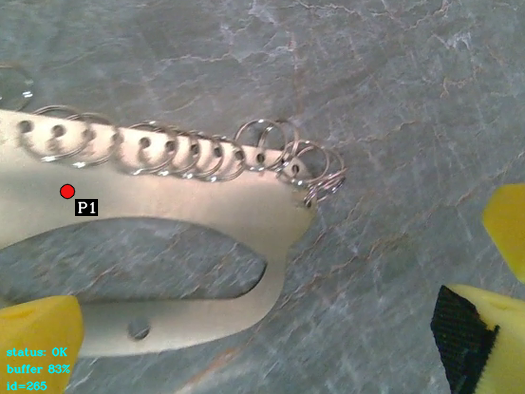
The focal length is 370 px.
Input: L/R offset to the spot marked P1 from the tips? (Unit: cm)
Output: left by 6.8 centimeters
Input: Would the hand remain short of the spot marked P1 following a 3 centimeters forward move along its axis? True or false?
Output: true
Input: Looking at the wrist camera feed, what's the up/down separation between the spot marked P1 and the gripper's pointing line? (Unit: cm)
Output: up by 0.6 centimeters
